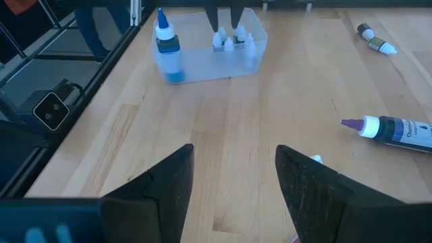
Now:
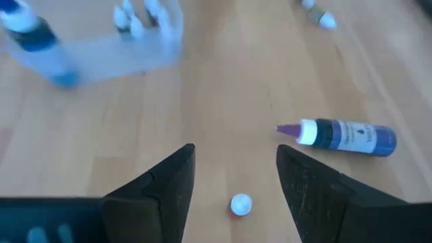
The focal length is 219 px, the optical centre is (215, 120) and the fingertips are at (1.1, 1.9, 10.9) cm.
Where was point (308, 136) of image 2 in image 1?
[370, 130]
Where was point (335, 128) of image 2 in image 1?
[397, 123]
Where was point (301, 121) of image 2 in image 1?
[364, 117]
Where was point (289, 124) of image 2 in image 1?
[353, 119]
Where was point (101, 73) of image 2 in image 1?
[200, 74]
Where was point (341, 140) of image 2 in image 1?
[404, 133]
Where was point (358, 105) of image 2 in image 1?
[419, 111]
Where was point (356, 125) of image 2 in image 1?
[418, 122]
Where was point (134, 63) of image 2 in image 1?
[224, 70]
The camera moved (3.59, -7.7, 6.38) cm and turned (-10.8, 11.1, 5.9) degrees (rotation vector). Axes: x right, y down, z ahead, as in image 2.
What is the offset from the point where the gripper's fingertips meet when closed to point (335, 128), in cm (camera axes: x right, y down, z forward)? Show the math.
Same point in image 1: (397, 123)
Lens distortion: small
Corrected for the turn = (397, 123) rotated by (10.8, -11.1, -5.9) degrees = (335, 69)
Disparity in y = 69 - 128 = -59 px
Pixels from centre = 69 - 120 = -51 px
Depth = (focal length × move down - pixels from centre × move ahead) / disparity = (219 × (-7.7) - (-51) × 6.38) / (-59) = (-1686.3 - (-325.38)) / (-59) = -1360.92 / (-59) = 23.1 cm
Right of the camera ≈ 12.8 cm
Down from the camera ≈ 0.9 cm
Offset = (right, down, depth) - fingertips = (12.8, 0.9, 23.1) - (1.1, 1.9, 10.9) = (11.7, -1.0, 12.2) cm
Is that point where the fingertips would close? no
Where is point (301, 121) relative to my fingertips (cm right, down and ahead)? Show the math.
Same point in image 1: (364, 117)
Lens distortion: small
Corrected for the turn = (364, 117) rotated by (10.8, -11.1, -5.9) degrees = (308, 65)
Disparity in y = 65 - 121 = -56 px
Pixels from centre = 65 - 120 = -55 px
Depth = (focal length × move down - pixels from centre × move ahead) / disparity = (219 × (-7.7) - (-55) × 6.38) / (-56) = (-1686.3 - (-350.9)) / (-56) = -1335.4 / (-56) = 23.8 cm
Right of the camera = (x - centre x) × depth / focal length = (301 - 215) × 23.8 / 219 = 9.3 cm
Down from the camera = (y - centre y) × depth / focal length = (121 - 120) × 23.8 / 219 = 0.1 cm
Offset = (right, down, depth) - fingertips = (9.3, 0.1, 23.8) - (1.1, 1.9, 10.9) = (8.2, -1.8, 12.9) cm
Is that point where the fingertips would close? no
